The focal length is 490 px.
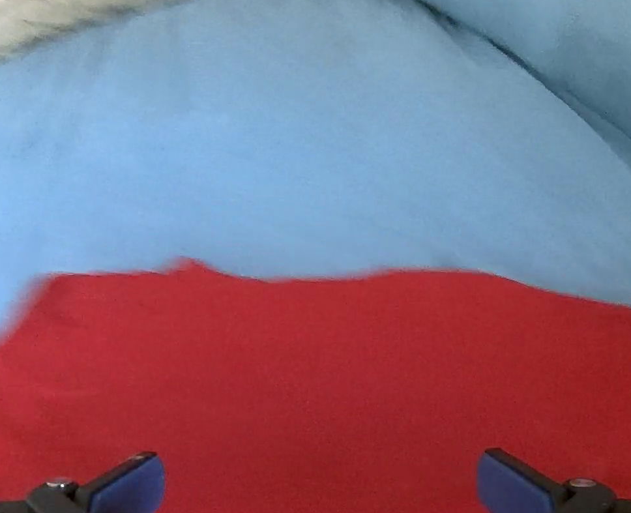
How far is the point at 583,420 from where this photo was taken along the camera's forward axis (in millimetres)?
197

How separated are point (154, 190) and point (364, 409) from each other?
0.811ft

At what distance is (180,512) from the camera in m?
0.180

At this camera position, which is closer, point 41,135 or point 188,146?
point 188,146

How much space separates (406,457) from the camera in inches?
7.58

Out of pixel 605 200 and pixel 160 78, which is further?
pixel 160 78

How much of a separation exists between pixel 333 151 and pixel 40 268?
9.42 inches

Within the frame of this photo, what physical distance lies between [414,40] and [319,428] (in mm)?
494

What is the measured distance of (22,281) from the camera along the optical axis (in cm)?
31.2

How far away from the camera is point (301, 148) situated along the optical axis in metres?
0.387

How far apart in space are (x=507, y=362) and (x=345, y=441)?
3.50 inches

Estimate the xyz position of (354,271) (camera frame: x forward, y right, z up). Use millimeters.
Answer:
(284, 23, -9)

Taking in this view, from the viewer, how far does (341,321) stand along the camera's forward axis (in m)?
0.248

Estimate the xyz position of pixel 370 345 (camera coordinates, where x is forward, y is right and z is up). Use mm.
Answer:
(235, 27, -43)

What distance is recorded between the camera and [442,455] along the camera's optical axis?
19.1 centimetres

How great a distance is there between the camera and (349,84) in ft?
1.522

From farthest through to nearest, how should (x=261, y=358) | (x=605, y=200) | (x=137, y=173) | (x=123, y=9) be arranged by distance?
(x=123, y=9)
(x=137, y=173)
(x=605, y=200)
(x=261, y=358)

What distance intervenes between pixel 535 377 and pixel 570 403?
2.2cm

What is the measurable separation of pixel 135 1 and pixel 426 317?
912 mm

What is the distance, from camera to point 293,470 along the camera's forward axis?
0.192 metres

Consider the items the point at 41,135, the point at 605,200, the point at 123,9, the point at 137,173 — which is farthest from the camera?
the point at 123,9

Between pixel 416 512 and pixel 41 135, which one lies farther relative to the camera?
pixel 41 135

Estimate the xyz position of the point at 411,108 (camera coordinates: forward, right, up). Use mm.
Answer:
(418, 84, 135)
